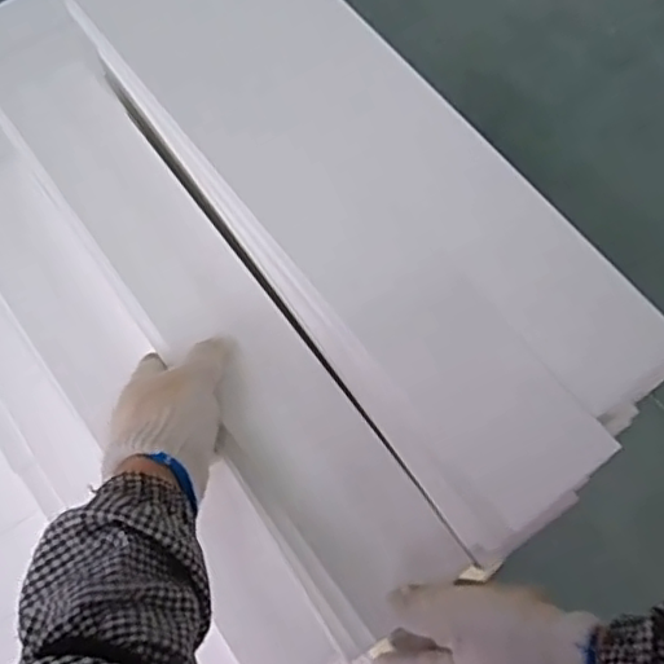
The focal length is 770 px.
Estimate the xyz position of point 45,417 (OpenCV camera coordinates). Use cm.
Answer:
(-29.0, 8.7, 77.4)

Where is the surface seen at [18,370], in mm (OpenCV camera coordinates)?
(-324, 40, 788)

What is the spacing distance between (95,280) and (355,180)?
242 mm

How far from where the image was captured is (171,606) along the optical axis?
379 millimetres

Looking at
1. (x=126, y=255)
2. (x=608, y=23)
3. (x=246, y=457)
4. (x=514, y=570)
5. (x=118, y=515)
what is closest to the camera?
(x=118, y=515)

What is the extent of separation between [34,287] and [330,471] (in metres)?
0.319

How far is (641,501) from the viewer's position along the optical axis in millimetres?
1455

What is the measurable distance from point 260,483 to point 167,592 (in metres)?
0.146

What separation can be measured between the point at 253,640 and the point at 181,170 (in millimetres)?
357

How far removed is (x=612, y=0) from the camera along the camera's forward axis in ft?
6.269

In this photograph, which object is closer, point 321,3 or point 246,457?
point 246,457

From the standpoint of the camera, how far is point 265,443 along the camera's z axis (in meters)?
0.526

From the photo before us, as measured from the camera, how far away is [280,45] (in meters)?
0.614

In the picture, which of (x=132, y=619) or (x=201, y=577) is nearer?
(x=132, y=619)

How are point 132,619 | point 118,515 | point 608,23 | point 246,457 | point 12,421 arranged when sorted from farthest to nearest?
point 608,23, point 12,421, point 246,457, point 118,515, point 132,619

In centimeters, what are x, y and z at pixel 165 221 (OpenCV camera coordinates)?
(-12.9, -8.5, 59.0)

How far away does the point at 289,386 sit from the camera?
0.542m

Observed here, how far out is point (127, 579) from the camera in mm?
372

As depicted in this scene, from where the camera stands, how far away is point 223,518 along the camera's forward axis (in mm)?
560

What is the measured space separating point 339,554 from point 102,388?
24.5 centimetres

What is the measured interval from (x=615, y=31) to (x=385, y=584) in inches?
71.58

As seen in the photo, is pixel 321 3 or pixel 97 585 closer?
pixel 97 585

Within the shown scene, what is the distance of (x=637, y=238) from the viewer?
1562mm
